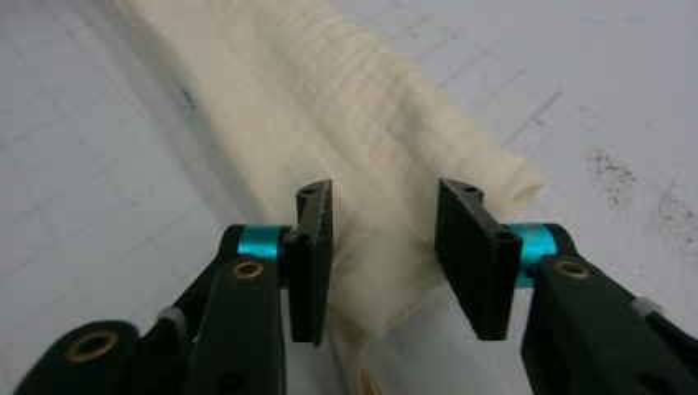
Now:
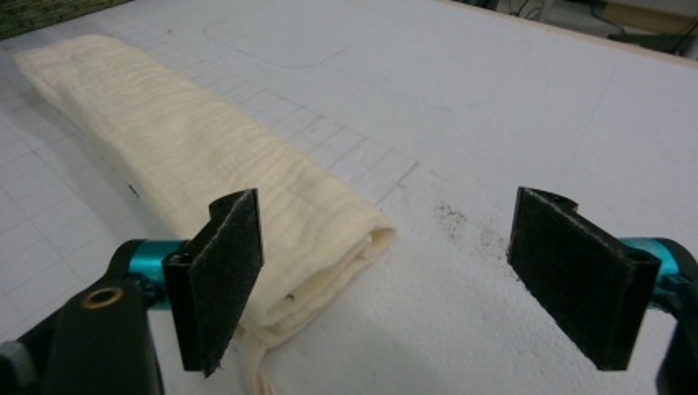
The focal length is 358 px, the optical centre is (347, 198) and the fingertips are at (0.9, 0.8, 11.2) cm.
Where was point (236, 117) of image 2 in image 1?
[314, 7]
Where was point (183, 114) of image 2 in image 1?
[249, 6]
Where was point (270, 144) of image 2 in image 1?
[361, 48]
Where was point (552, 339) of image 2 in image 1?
out of view
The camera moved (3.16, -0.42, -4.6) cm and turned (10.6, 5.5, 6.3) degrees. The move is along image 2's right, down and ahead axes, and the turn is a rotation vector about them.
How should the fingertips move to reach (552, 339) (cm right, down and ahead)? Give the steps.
In image 1: out of view, so can't triangulate
Depth by eye ≈ 14.5 cm
Right of the camera = (x - centre x) × depth / focal length = (552 - 347) × 14.5 / 358 = 8.3 cm
Down from the camera = (y - centre y) × depth / focal length = (339 - 198) × 14.5 / 358 = 5.7 cm
Offset = (right, down, depth) - fingertips = (8.3, 5.7, 14.5) - (0.9, 0.8, 11.2) = (7.4, 4.9, 3.3) cm
Between the fingers? no
